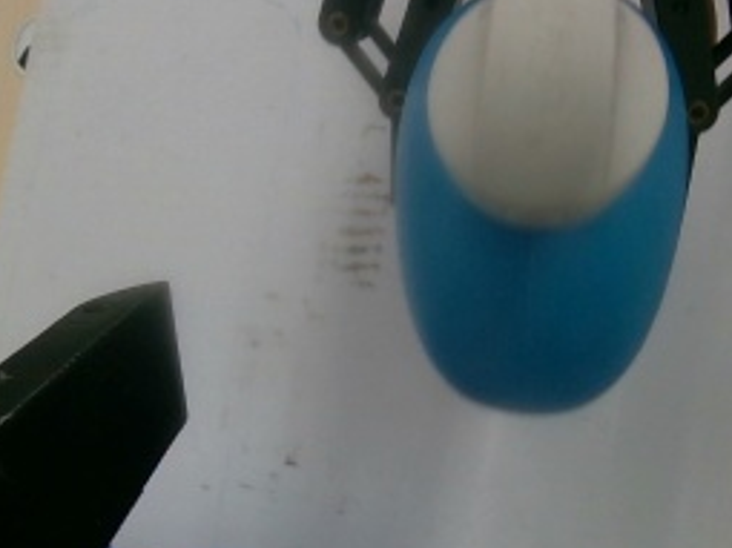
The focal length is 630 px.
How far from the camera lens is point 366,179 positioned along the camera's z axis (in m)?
0.395

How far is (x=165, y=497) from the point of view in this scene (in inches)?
15.51

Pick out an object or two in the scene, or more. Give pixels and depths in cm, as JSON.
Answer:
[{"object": "bottle", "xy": [535, 305], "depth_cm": 10.7}, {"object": "cap", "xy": [549, 90], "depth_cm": 8.2}]

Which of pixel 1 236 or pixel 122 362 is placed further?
pixel 1 236

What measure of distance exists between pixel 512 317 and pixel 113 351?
6.5 centimetres

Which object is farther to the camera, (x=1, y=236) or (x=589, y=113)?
(x=1, y=236)

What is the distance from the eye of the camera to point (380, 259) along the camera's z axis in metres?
0.385

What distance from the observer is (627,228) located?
0.324ft

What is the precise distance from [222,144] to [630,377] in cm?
29.4

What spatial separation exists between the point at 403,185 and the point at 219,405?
0.312 meters

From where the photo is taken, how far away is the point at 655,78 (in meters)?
0.087

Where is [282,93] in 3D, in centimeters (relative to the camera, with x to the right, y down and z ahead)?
(-5.4, -11.9, 41.7)

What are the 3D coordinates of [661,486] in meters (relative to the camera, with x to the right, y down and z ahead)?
(0.163, 0.117, 0.330)

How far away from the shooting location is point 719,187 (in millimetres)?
346

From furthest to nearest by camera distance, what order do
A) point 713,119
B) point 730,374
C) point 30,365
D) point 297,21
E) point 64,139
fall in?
1. point 64,139
2. point 297,21
3. point 730,374
4. point 713,119
5. point 30,365

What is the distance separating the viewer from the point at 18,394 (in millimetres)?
66

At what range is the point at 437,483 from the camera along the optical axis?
35.8cm

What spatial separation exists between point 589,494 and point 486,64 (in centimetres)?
31.5
